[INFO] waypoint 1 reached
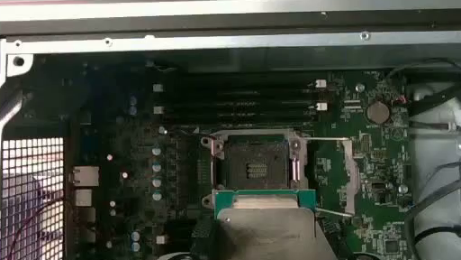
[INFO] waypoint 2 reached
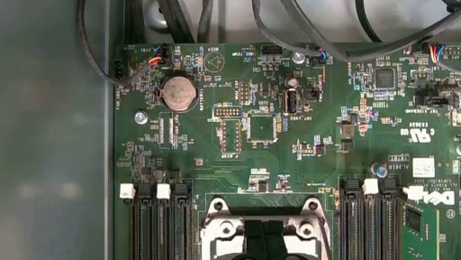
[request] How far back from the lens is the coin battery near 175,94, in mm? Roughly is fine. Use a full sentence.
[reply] Looking through the camera, the coin battery near 175,94 is about 209 millimeters away.
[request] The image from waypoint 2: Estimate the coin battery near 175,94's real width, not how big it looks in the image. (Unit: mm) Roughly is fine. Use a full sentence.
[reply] In reality, the coin battery near 175,94 is 22 millimeters wide.
